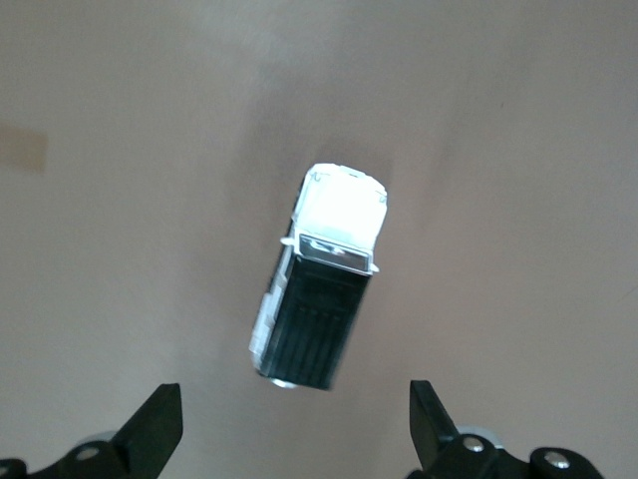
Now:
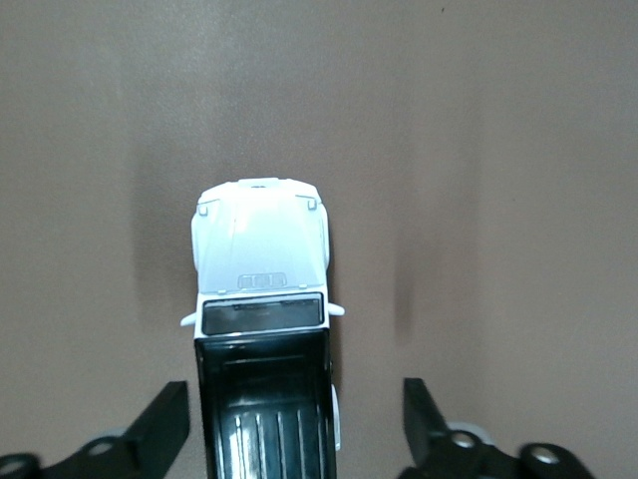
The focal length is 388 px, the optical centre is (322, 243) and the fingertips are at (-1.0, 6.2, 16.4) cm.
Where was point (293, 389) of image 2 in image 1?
[340, 303]
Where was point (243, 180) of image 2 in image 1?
[343, 166]
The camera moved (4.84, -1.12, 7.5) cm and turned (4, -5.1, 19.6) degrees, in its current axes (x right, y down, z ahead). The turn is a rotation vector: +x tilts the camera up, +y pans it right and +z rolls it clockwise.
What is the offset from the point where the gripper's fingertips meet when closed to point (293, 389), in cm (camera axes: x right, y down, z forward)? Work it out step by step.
In image 1: (340, 303)
Lens distortion: small
Corrected for the turn = (340, 303) rotated by (-4, 5.1, -19.6) degrees = (399, 316)
Parallax in x = 399 − 293 = 106 px
Pixels from centre = 399 − 322 = 77 px
Depth = (focal length × move right − pixels from centre × move ahead) ÷ parallax = (388 × 4.84 − 77 × 7.5) ÷ 106 = (1877.92 − 577.5) ÷ 106 = 1300.42 ÷ 106 = 12.3 cm
Right of the camera = (x − centre x) × depth ÷ focal length = (293 − 322) × 12.3 ÷ 388 = -0.9 cm
Down from the camera = (y − centre y) × depth ÷ focal length = (389 − 243) × 12.3 ÷ 388 = 4.6 cm
Offset = (right, down, depth) − fingertips = (-0.9, 4.6, 12.3) − (-1.0, 6.2, 16.4) = (0.1, -1.6, -4.1) cm
Between the fingers? no
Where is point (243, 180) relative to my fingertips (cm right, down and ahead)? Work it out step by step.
In image 1: (343, 166)
Lens distortion: small
Corrected for the turn = (343, 166) rotated by (-4, 5.1, -19.6) degrees = (354, 185)
Parallax in x = 354 − 243 = 111 px
Pixels from centre = 354 − 322 = 32 px
Depth = (focal length × move right − pixels from centre × move ahead) ÷ parallax = (388 × 4.84 − 32 × 7.5) ÷ 111 = (1877.92 − 240) ÷ 111 = 1637.92 ÷ 111 = 14.8 cm
Right of the camera = (x − centre x) × depth ÷ focal length = (243 − 322) × 14.8 ÷ 388 = -3.0 cm
Down from the camera = (y − centre y) × depth ÷ focal length = (180 − 243) × 14.8 ÷ 388 = -2.4 cm
Offset = (right, down, depth) − fingertips = (-3.0, -2.4, 14.8) − (-1.0, 6.2, 16.4) = (-2.0, -8.6, -1.6) cm
Between the fingers? no
